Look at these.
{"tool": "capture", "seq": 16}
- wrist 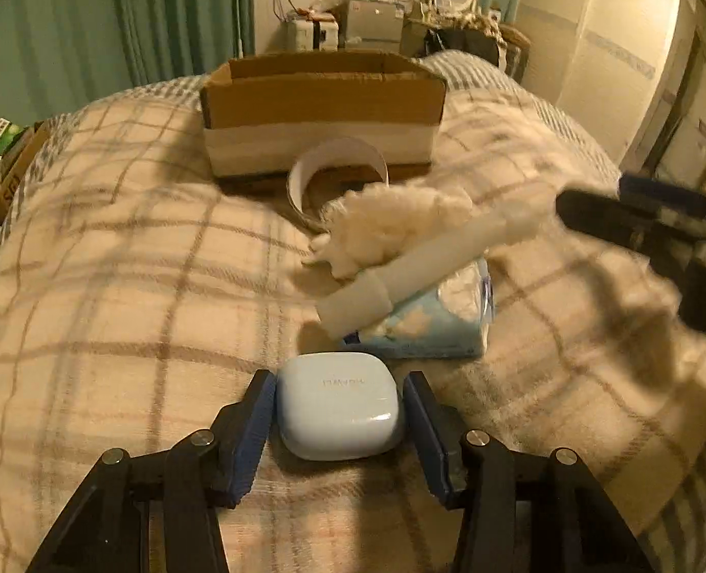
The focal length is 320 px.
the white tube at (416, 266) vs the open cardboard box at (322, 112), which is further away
The open cardboard box lies farther out.
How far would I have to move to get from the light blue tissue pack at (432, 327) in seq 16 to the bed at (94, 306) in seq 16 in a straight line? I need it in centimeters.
About 15.6 cm apart.
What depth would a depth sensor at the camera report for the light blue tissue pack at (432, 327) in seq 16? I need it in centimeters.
I'd say 13.0 cm.
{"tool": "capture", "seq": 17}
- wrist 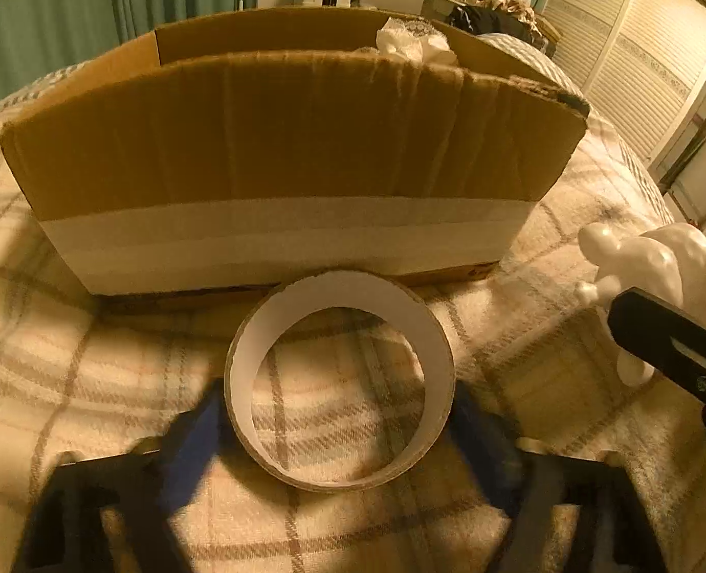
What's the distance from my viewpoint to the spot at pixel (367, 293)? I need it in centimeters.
12.7 cm or so.
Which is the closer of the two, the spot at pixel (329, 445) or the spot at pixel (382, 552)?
It's the spot at pixel (382, 552).
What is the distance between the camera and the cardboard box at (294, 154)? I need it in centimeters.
I'd estimate 7.8 cm.
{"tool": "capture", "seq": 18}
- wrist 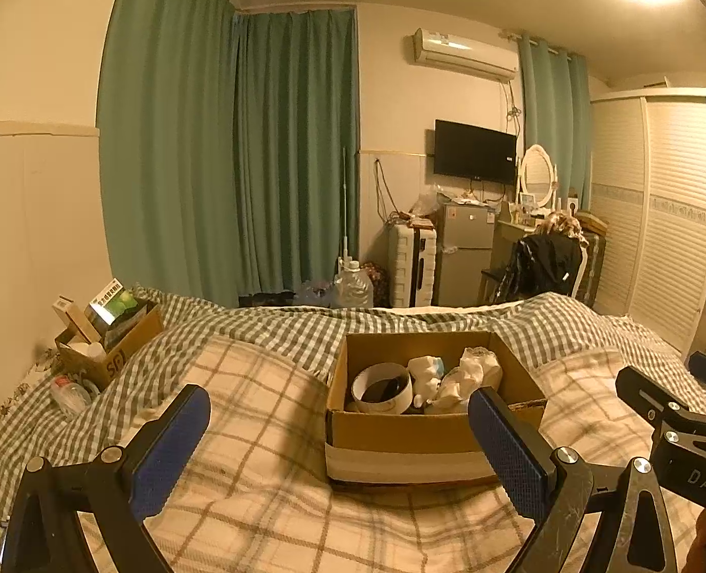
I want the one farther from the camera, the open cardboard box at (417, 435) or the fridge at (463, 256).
The fridge is more distant.
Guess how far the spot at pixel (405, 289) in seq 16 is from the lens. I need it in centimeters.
13.9 cm, roughly.
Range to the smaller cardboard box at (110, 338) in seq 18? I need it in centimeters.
Somewhere near 42.7 cm.
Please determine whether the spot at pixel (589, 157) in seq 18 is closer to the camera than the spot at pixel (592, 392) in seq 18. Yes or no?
No.
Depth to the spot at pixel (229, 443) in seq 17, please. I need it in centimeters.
It's about 9.7 cm away.
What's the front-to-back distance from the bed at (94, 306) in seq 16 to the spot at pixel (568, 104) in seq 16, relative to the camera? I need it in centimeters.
Close to 165.9 cm.
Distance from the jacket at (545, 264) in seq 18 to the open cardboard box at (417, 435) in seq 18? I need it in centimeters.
Somewhere around 142.5 cm.
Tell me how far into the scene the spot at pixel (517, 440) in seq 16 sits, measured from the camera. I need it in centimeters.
About 9.6 cm.
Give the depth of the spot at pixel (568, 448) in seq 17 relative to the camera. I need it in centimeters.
Approximately 8.6 cm.
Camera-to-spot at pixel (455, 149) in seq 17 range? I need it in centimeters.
Roughly 8.6 cm.
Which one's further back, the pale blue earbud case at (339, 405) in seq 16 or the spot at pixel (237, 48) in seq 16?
The spot at pixel (237, 48) in seq 16 is the farther one.
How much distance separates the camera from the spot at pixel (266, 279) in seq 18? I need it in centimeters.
About 246.4 cm from the camera.
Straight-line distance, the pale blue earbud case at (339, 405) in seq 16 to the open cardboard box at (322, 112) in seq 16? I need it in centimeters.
Straight line: 22.8 cm.
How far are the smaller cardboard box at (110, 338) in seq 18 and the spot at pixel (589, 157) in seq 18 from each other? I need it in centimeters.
It comes to 344.4 cm.
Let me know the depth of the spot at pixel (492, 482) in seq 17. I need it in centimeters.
Roughly 6.5 cm from the viewpoint.
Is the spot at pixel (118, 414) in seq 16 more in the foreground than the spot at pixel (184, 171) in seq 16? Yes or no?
Yes.
